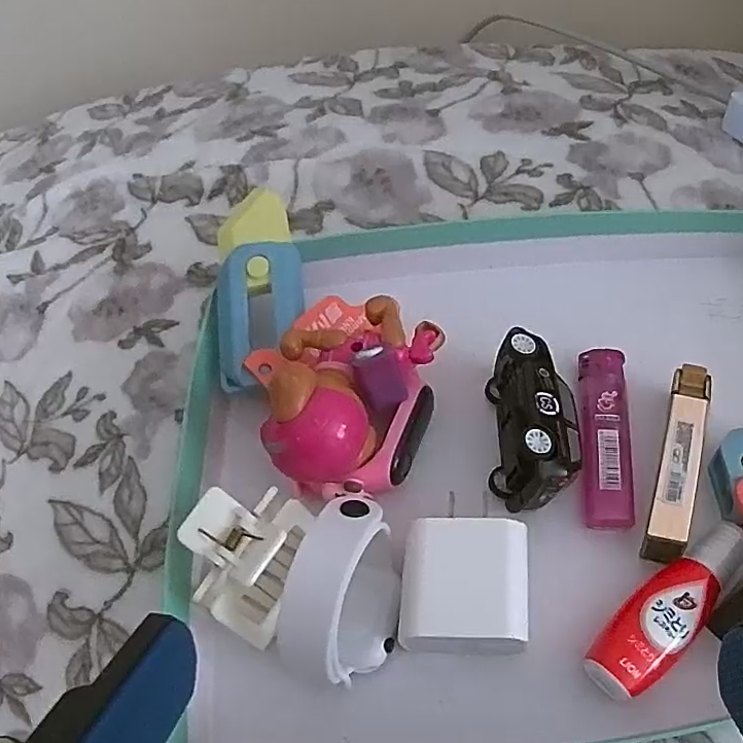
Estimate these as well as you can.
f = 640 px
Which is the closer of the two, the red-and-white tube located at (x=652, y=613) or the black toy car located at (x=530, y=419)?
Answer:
The red-and-white tube
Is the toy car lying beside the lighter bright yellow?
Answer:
No, the toy car beside the lighter is black.
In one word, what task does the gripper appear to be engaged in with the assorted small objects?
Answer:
Sorting
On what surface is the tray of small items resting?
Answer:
The tray is resting on a white fabric surface with a grey floral pattern.
